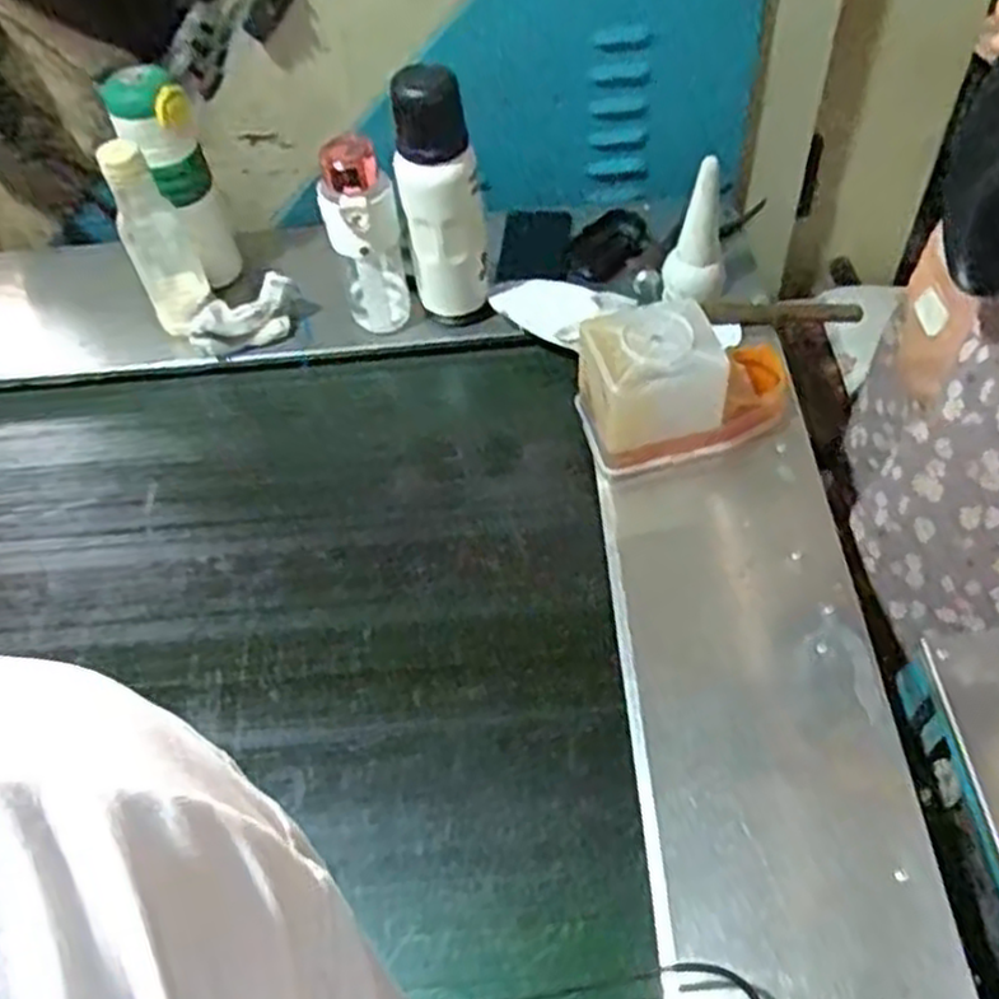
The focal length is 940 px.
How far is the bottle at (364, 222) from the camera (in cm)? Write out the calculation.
Endpoints: (338, 136), (391, 334)
Real size: about 20.8 cm
Size in the image = sqrt((391 - 338)^2 + (334 - 136)^2) = 205 px
Depth = focal length * real size / size in the image = 940 * 20.8 / 205 = 95.4 cm
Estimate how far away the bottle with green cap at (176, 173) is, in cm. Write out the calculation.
Endpoints: (128, 68), (235, 283)
Real size: about 25.1 cm
Size in the image = sqrt((235 - 128)^2 + (283 - 68)^2) = 240 px
Depth = focal length * real size / size in the image = 940 * 25.1 / 240 = 98.3 cm
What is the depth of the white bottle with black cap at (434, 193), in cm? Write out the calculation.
Endpoints: (416, 63), (462, 322)
Real size: about 25.8 cm
Size in the image = sqrt((462 - 416)^2 + (322 - 63)^2) = 263 px
Depth = focal length * real size / size in the image = 940 * 25.8 / 263 = 92.2 cm
